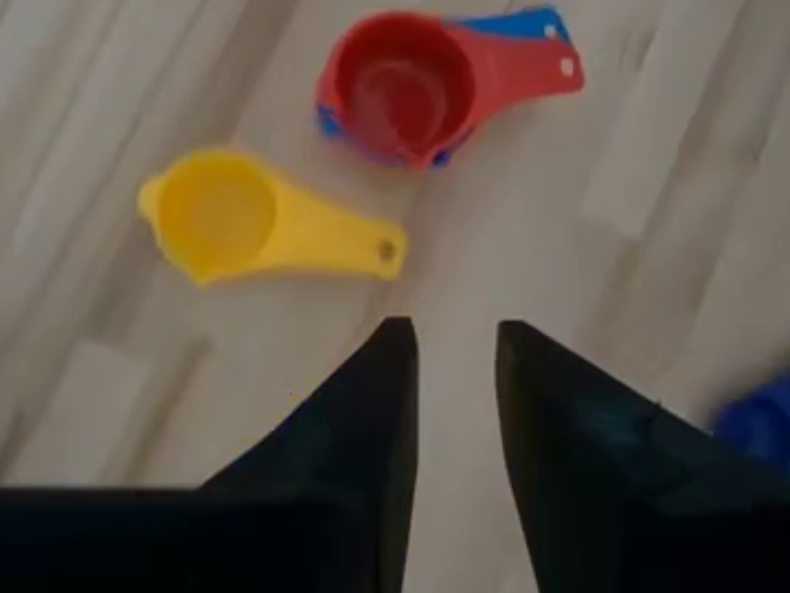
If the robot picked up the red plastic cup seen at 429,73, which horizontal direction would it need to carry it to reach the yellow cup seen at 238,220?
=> left
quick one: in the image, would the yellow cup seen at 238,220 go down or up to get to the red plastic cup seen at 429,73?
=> up
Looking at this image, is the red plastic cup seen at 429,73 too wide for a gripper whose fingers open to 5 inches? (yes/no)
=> no
